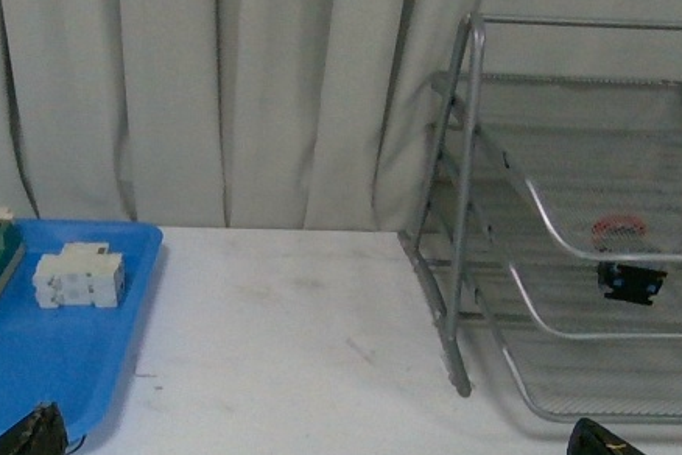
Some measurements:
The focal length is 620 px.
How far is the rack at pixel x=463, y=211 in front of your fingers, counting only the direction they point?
38 cm

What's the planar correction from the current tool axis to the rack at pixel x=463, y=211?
Right: 16 cm, down: 13 cm

